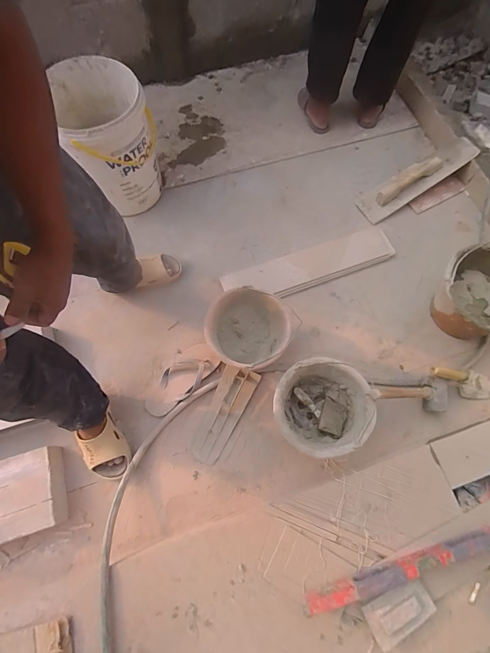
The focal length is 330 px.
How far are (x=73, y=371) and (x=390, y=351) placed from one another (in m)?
0.940

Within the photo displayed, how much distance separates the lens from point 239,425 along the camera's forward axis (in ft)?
3.127

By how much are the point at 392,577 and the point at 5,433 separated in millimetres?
1049

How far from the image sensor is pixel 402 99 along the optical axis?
1.422m

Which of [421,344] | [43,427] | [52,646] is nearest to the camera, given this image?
[52,646]

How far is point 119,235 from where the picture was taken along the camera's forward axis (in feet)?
2.251

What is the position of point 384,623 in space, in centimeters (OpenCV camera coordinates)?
(29.7, 63.5, 68.8)

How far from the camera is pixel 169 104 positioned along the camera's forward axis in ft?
4.633

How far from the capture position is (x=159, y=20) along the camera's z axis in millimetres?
1212

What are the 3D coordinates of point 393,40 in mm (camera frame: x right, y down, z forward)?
(556, -1069, 1218)

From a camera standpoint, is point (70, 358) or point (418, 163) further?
point (418, 163)

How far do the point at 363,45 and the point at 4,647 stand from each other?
8.215 feet

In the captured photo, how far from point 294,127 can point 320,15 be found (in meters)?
0.436

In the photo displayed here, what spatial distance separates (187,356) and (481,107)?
171.0 cm

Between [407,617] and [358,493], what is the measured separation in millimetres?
247

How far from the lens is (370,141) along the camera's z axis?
1.373 meters

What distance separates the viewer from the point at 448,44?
5.155 ft

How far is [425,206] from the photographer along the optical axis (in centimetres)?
125.0

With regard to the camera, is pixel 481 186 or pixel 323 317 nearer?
pixel 323 317

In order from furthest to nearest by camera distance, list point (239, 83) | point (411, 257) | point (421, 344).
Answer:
point (239, 83)
point (411, 257)
point (421, 344)

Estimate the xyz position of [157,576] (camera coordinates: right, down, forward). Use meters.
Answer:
(-0.208, 0.599, 0.780)

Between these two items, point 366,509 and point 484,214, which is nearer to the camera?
point 366,509

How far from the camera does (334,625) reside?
72.6cm
